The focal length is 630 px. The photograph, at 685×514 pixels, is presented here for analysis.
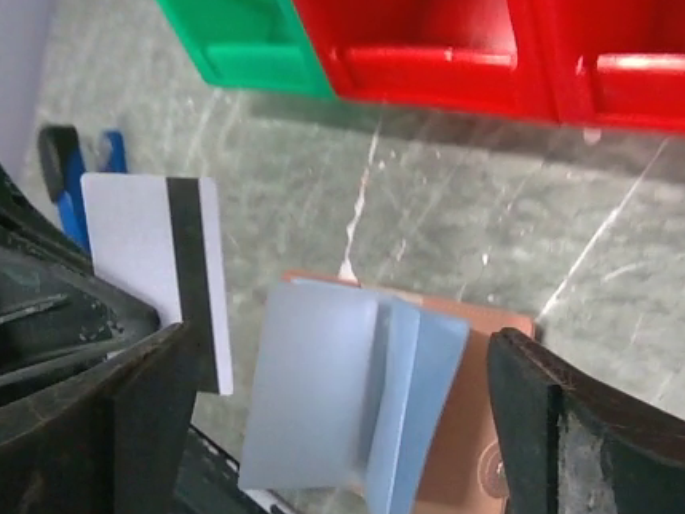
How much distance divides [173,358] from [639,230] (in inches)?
7.11

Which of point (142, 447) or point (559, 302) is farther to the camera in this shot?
point (559, 302)

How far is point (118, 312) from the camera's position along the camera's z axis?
237 mm

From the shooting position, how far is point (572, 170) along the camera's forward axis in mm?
254

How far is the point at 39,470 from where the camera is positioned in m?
0.081

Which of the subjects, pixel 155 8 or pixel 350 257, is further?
pixel 155 8

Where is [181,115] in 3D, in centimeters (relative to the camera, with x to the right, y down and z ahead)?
(-12.0, -10.5, 47.3)

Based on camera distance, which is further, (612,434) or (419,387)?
(419,387)

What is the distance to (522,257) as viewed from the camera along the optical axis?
266 millimetres

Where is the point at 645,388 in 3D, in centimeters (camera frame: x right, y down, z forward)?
(11.2, 4.9, 22.6)

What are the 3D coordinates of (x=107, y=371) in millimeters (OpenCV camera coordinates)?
(-43, 21, 116)

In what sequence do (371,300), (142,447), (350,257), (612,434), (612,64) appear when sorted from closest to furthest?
(612,434), (142,447), (612,64), (371,300), (350,257)

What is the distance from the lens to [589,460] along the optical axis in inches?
3.23

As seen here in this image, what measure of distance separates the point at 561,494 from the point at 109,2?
609mm

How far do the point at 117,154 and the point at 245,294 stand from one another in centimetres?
21.1

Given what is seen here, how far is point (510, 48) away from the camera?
27.8 centimetres

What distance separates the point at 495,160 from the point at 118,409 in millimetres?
216

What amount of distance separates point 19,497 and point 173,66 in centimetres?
45.7

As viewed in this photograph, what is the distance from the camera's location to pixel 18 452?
79 mm

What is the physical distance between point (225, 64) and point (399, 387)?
217mm

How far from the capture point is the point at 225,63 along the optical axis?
0.366 meters

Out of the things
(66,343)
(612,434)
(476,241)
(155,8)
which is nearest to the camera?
(612,434)

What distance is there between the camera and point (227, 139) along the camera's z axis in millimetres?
427
